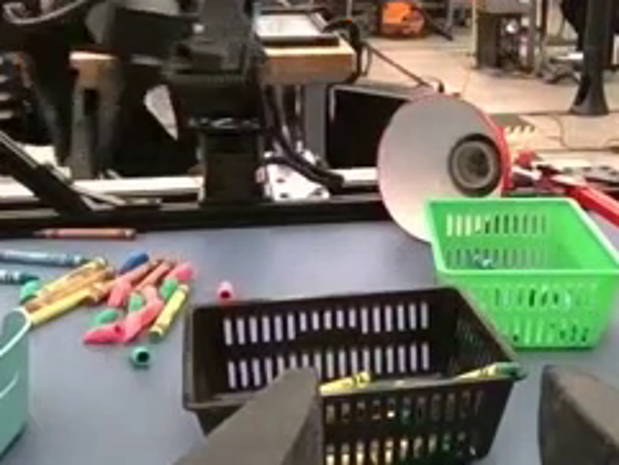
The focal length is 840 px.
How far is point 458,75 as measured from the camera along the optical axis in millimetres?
4836

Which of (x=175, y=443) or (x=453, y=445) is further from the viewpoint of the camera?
(x=175, y=443)

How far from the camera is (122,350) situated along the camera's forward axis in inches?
20.78

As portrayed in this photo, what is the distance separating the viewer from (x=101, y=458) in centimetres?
41.4

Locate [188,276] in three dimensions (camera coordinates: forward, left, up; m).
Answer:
(0.642, 0.091, -0.034)

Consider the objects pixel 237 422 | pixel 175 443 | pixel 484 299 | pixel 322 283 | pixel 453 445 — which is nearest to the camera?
pixel 237 422

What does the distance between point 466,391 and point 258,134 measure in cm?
42.4

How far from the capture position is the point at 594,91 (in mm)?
4697

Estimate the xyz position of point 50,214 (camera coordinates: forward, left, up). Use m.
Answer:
(0.760, 0.231, 0.015)

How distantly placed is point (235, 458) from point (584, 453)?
37mm

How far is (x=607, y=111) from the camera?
4.829 m

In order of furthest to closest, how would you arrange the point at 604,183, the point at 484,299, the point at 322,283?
the point at 604,183
the point at 322,283
the point at 484,299

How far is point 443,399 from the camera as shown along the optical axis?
0.375 m

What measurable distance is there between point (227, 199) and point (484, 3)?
13.880ft

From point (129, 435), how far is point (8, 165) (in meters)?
0.396

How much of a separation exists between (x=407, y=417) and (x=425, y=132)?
40.4 centimetres

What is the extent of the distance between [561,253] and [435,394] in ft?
0.876

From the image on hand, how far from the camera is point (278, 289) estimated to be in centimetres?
62.2

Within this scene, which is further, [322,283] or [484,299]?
[322,283]

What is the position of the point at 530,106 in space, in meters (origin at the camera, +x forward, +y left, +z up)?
(4.668, -1.242, 0.699)

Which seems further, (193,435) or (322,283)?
(322,283)

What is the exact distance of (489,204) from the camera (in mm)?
623

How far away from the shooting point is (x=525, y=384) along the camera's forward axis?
1.548 feet
